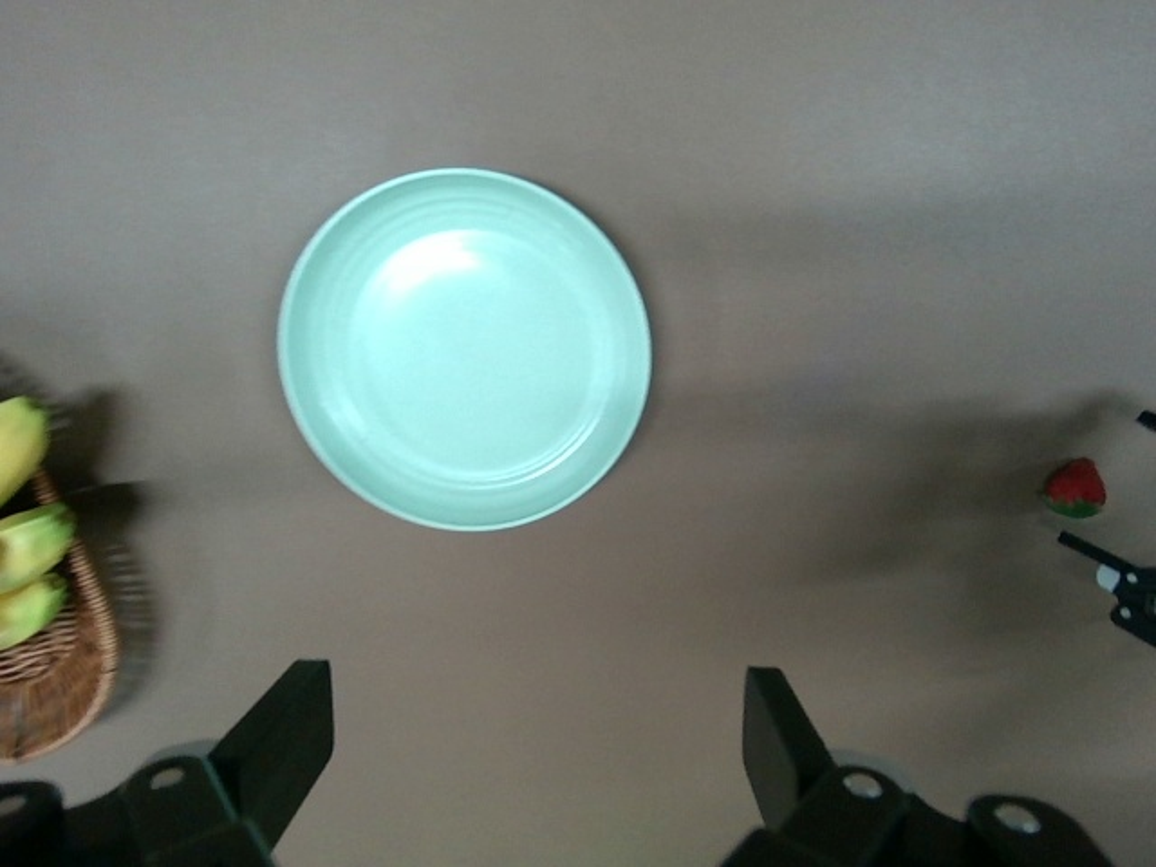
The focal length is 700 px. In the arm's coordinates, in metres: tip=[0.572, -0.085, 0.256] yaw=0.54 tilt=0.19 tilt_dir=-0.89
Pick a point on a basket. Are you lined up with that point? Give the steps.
Basket: pixel (58, 676)
Spot straight below the gripper: (553, 428)
Offset right in the picture ≈ -0.325 m
Offset up in the picture ≈ -0.159 m
Picture right, in the arm's axes = (cos(yaw), sin(yaw)) = (cos(0.54), sin(0.54)) = (0.858, 0.514)
Picture up, in the arm's axes = (-sin(yaw), cos(yaw)) = (-0.514, 0.858)
Move = offset right × picture right + offset up × picture up = -0.325 × (0.858, 0.514) + (-0.159) × (-0.514, 0.858) = (-0.197, -0.303) m
Goal = tip + move = (0.572, -0.085) + (-0.197, -0.303) = (0.375, -0.388) m
Length of the move = √((-0.197)² + (-0.303)²) = 0.361 m
Lined up (within 0.02 m)? 0.361 ≥ 0.02, so no
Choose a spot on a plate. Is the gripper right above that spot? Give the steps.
Plate: pixel (463, 333)
Spot straight below the gripper: (553, 428)
Offset right in the picture ≈ -0.048 m
Offset up in the picture ≈ 0.056 m
Picture right, in the arm's axes = (cos(yaw), sin(yaw)) = (cos(0.54), sin(0.54)) = (0.858, 0.514)
Picture up, in the arm's axes = (-sin(yaw), cos(yaw)) = (-0.514, 0.858)
Move = offset right × picture right + offset up × picture up = -0.048 × (0.858, 0.514) + 0.056 × (-0.514, 0.858) = (-0.070, 0.023) m
Goal = tip + move = (0.572, -0.085) + (-0.070, 0.023) = (0.502, -0.062) m
Length of the move = √((-0.070)² + 0.023²) = 0.074 m
Lined up (within 0.02 m)? 0.074 ≥ 0.02, so no
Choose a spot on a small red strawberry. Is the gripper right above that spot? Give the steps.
Small red strawberry: pixel (1073, 488)
Spot straight below the gripper: (553, 428)
Offset right in the picture ≈ 0.311 m
Offset up in the picture ≈ -0.043 m
Picture right, in the arm's axes = (cos(yaw), sin(yaw)) = (cos(0.54), sin(0.54)) = (0.858, 0.514)
Picture up, in the arm's axes = (-sin(yaw), cos(yaw)) = (-0.514, 0.858)
Move = offset right × picture right + offset up × picture up = 0.311 × (0.858, 0.514) + (-0.043) × (-0.514, 0.858) = (0.289, 0.123) m
Goal = tip + move = (0.572, -0.085) + (0.289, 0.123) = (0.861, 0.038) m
Length of the move = √(0.289² + 0.123²) = 0.314 m
Lined up (within 0.02 m)? 0.314 ≥ 0.02, so no
